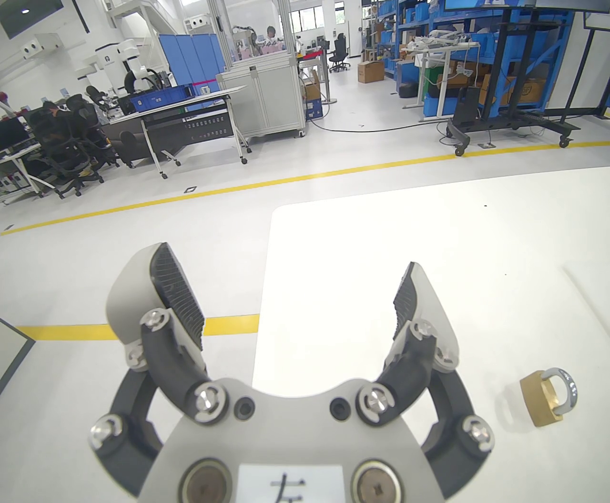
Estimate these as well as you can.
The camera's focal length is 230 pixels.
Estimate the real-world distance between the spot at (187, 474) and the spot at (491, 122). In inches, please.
115.2 in

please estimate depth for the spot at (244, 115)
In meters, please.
2.804 m

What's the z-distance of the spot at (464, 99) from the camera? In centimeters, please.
181.1 cm

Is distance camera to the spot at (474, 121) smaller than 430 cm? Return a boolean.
true

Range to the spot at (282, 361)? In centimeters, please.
27.8 cm

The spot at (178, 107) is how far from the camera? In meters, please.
2.437 m

